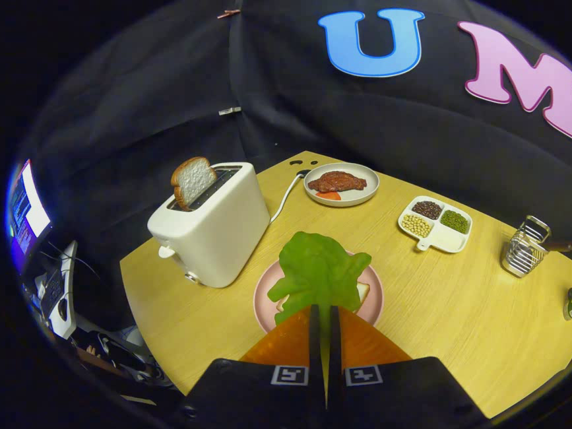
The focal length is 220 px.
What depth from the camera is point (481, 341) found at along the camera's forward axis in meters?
0.16

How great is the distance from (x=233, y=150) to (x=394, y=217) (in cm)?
79.5

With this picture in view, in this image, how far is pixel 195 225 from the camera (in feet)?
0.94

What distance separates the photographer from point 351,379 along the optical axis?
53 mm

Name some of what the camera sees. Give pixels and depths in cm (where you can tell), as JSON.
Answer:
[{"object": "lettuce", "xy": [318, 270]}, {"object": "counter", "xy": [460, 309], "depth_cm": 22.4}, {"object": "pink plate", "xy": [260, 297], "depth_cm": 30.9}, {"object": "bread", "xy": [361, 292]}]

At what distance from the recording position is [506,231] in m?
0.30

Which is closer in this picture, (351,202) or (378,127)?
(351,202)

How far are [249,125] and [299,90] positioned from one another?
33.3 cm

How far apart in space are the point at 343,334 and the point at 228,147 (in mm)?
987

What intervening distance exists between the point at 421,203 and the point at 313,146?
1.686 feet

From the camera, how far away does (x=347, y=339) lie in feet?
0.30

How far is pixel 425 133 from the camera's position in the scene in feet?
1.44

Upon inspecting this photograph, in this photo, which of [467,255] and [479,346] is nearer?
[479,346]

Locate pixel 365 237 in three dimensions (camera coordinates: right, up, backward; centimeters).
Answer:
(15.8, -5.2, -41.1)

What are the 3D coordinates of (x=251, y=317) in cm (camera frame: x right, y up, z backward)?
(-6.3, -18.7, -31.2)

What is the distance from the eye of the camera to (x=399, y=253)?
35.6 centimetres

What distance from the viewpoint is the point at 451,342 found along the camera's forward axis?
7.39 inches

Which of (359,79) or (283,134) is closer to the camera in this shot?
(359,79)
